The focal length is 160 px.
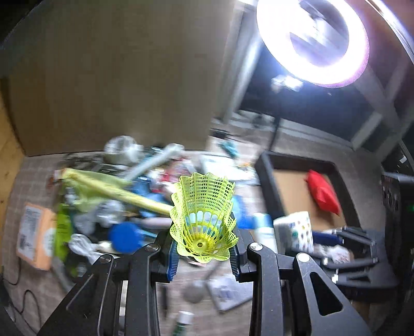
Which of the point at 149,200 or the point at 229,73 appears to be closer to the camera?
the point at 149,200

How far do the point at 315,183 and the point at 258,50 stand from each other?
34.7 cm

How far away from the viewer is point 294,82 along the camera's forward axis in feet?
0.896

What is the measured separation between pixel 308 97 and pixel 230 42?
1.163 ft

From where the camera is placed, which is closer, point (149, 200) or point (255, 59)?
point (149, 200)

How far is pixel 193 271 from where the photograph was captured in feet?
0.702

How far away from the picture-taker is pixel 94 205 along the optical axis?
195 millimetres

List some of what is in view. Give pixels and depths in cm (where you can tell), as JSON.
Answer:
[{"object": "big cardboard sheet", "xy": [124, 78], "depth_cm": 21.2}, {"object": "ring lamp", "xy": [313, 38]}, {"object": "container", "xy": [293, 191], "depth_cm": 34.4}, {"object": "blue round lid", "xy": [126, 236], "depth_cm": 19.8}, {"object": "yellow plastic shuttlecock", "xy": [203, 215], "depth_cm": 10.4}, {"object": "orange box", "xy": [36, 235]}]

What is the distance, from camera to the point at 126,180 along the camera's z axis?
0.784 feet

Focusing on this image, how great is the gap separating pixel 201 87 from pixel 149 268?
28.2cm

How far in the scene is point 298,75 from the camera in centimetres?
25.7

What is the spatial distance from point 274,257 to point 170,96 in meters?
0.283

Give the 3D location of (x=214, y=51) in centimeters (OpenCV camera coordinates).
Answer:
(1.7, -21.2, 21.2)

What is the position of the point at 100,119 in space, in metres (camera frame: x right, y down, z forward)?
(-0.207, -0.111, 0.252)

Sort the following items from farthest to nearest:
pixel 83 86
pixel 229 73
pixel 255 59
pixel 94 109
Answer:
pixel 229 73
pixel 255 59
pixel 94 109
pixel 83 86

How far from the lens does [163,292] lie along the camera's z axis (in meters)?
0.182

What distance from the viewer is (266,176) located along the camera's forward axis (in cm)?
31.0

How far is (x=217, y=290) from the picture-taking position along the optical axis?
19.7 centimetres
